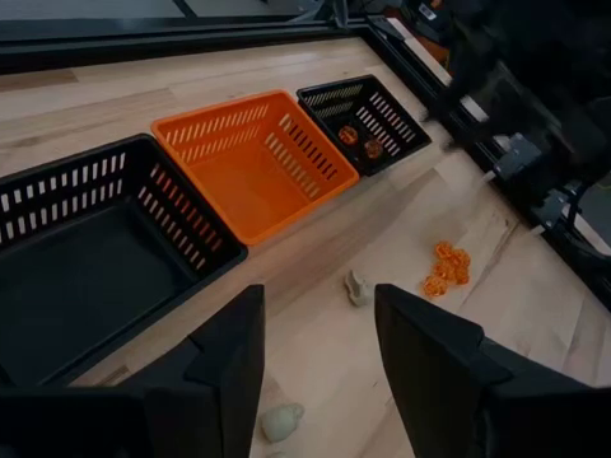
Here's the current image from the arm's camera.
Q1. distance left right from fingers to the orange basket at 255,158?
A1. Close to 4.5 cm to the left.

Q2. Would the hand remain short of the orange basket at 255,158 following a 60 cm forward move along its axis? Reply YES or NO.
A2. NO.

